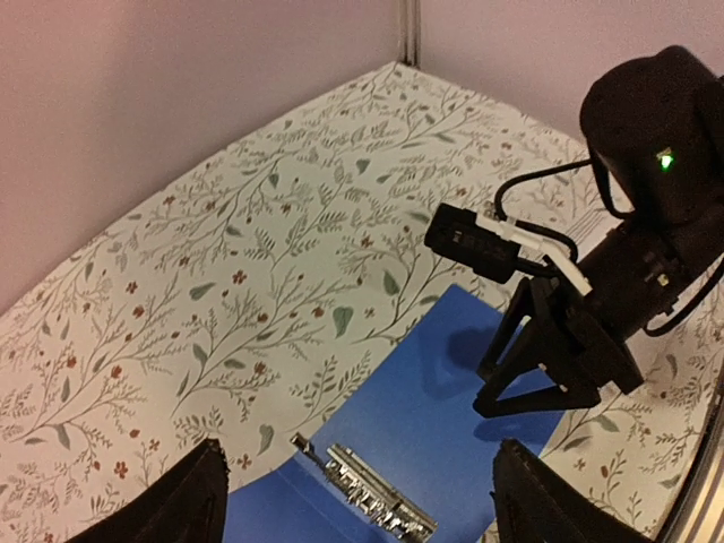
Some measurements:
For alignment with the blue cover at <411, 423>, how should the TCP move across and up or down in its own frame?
The gripper should go 1.7 inches to the right and 6.2 inches down.
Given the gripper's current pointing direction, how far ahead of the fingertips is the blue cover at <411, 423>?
Still 6.1 inches.
